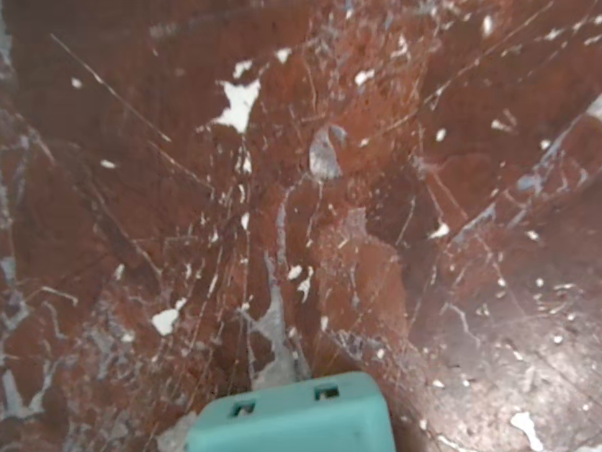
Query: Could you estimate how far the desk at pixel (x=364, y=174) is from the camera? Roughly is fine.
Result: Looks like 12 centimeters.
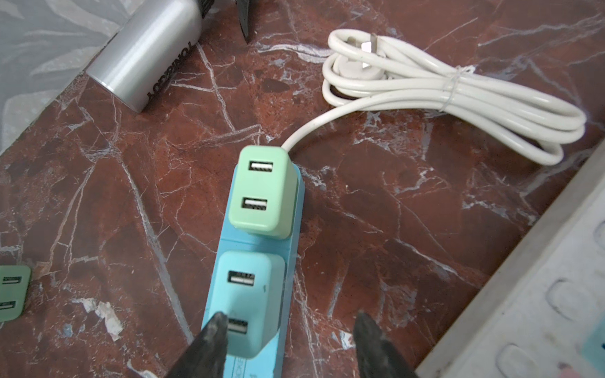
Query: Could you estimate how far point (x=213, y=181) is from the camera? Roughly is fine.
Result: Looks like 20 centimeters.
